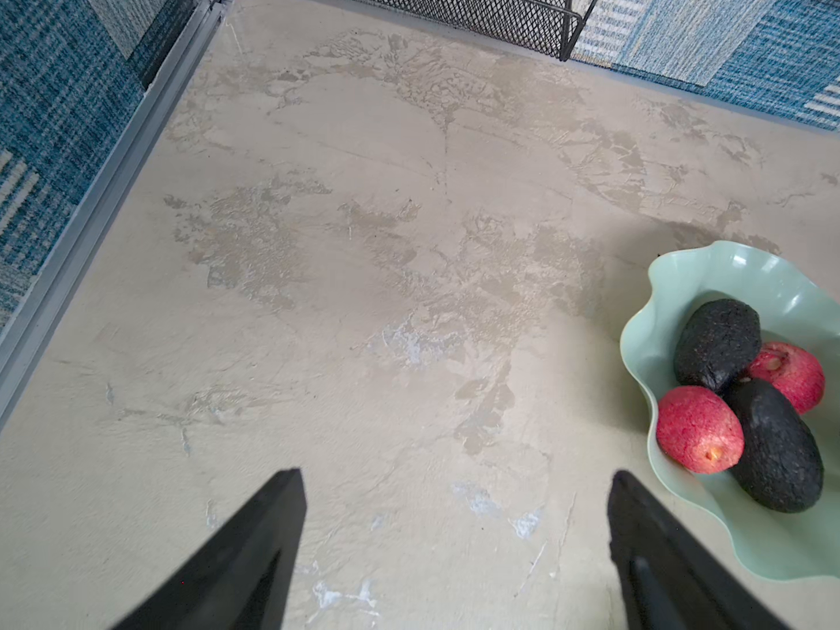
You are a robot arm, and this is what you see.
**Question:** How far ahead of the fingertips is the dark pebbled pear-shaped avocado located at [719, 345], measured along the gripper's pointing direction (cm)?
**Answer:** 19.4 cm

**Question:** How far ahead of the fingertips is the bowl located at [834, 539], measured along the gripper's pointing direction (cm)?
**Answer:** 10.0 cm

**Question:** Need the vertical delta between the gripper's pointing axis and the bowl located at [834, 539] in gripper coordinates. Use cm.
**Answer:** 19.0 cm down

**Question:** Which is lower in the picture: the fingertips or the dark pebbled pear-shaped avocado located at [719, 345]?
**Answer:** The fingertips

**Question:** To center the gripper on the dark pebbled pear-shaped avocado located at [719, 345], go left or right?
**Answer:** Right

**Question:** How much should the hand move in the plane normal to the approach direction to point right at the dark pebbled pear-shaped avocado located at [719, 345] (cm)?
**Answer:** 21.9 cm right and 10.3 cm down

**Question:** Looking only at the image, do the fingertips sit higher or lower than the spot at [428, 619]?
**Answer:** Higher

